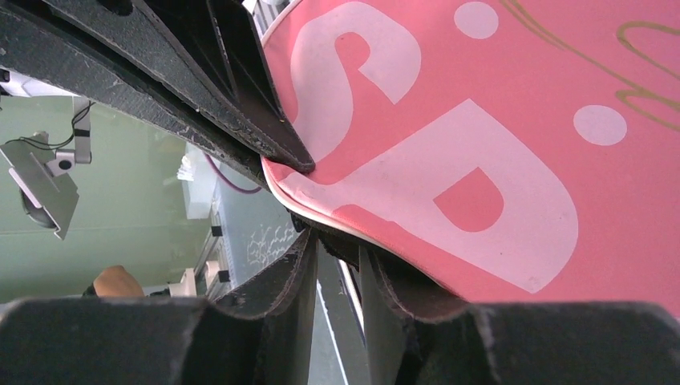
What is the depth value of pixel (532, 289) in inches? -> Pixel (532, 289) sits about 4.5 inches away.
Length of the straight line joining pixel (424, 272) and pixel (584, 291) in inches? -> Estimated: 2.4 inches.
What's the length of the vector from pixel (199, 45) to pixel (532, 289) in inches? -> Just about 5.7 inches.
quick q: pixel (374, 94) under 3.1 inches from the cam? -> No.
Tell me the distance from the camera to pixel (199, 45). Measure in inches. -> Roughly 5.0 inches from the viewpoint.
What's the distance between pixel (155, 214) and pixel (578, 111) in inches? -> About 93.6 inches apart.
